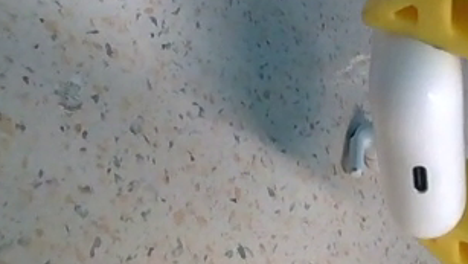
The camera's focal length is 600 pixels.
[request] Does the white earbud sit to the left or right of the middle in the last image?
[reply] Right.
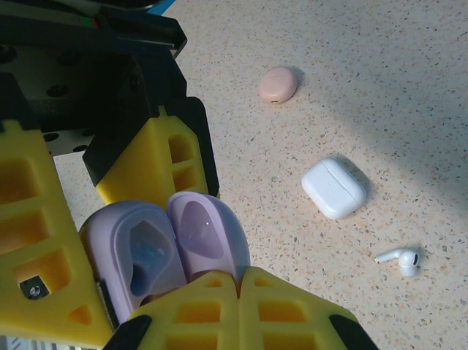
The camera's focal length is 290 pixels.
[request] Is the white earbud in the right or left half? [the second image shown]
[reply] Right.
